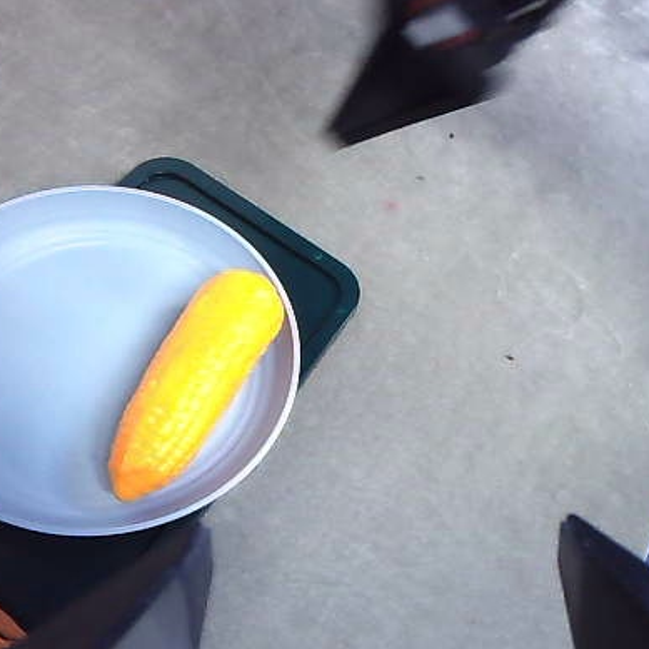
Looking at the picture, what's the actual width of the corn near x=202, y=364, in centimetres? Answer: My estimate is 4.6 centimetres.
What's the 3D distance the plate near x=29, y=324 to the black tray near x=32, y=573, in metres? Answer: Estimated: 0.135 metres.
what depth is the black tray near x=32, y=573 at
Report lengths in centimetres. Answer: Depth: 36.4 centimetres.
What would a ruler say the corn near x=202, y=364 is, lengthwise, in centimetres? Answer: It's about 13.8 centimetres long.
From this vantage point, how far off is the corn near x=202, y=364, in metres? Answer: Roughly 0.389 metres.
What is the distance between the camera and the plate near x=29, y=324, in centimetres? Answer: The plate near x=29, y=324 sits about 41.8 centimetres away.
